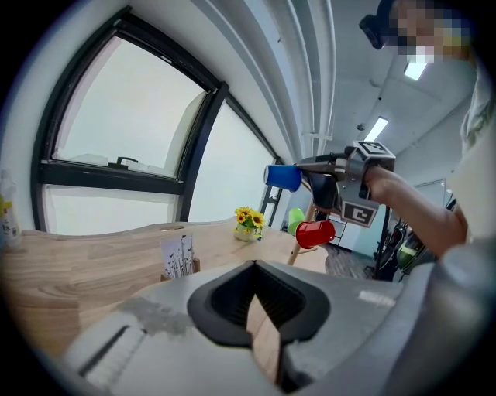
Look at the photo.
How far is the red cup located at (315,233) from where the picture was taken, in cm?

24 cm

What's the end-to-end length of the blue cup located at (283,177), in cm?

9 cm

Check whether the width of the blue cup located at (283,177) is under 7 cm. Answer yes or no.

yes

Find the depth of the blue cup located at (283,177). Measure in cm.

26 cm

